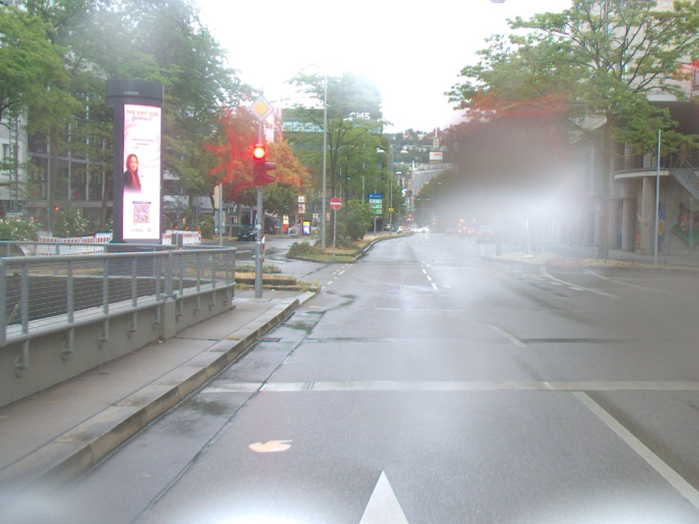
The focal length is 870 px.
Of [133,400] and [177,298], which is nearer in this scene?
[133,400]

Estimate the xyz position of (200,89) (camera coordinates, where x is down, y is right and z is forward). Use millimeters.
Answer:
(-13285, -11981, 70886)

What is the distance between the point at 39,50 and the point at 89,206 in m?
26.7

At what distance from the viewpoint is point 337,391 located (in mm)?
8777

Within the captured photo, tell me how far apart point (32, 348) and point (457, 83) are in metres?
44.1

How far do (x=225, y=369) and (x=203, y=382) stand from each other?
1086mm

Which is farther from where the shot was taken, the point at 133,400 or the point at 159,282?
the point at 159,282

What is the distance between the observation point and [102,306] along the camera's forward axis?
923 centimetres

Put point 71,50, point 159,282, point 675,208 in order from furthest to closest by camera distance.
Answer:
point 675,208, point 71,50, point 159,282

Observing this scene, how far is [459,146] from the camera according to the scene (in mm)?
47067

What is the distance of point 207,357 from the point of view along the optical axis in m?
10.2

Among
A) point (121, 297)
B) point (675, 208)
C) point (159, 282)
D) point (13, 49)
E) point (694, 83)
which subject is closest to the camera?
point (121, 297)

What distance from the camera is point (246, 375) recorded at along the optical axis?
9841mm

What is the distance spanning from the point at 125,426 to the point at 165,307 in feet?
16.5

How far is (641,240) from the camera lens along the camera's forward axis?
55.7m

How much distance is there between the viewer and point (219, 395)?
28.2 feet

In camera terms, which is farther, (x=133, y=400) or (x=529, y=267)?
(x=529, y=267)

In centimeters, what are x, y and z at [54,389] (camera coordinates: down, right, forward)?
(107, -260, 791)

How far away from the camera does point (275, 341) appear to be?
12.8 m

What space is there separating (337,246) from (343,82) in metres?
9.65

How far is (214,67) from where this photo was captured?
76.4 meters

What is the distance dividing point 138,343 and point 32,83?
34048 mm

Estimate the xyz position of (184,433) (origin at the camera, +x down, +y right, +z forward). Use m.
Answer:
(1.29, -1.29, 6.95)
